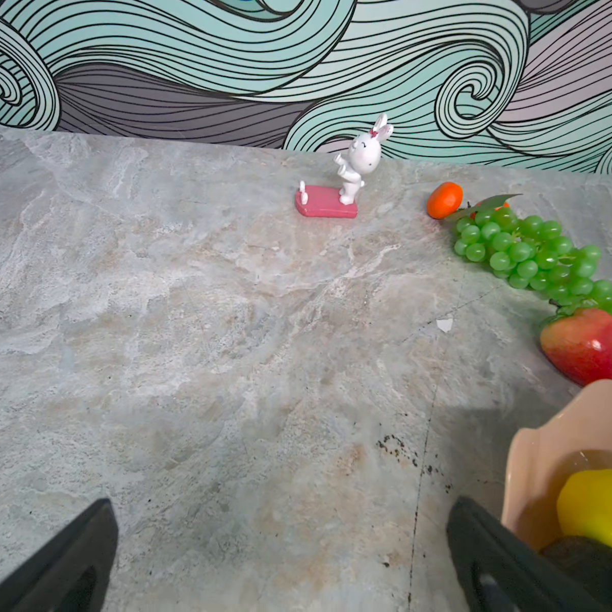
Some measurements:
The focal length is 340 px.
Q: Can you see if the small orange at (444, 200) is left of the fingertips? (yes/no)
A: no
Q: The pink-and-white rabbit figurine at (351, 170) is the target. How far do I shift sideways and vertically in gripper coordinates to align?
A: 8.5 cm to the right; 5.0 cm up
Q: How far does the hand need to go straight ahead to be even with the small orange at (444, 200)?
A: 37.2 cm
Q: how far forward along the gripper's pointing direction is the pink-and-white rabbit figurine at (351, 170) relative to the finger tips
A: 36.0 cm
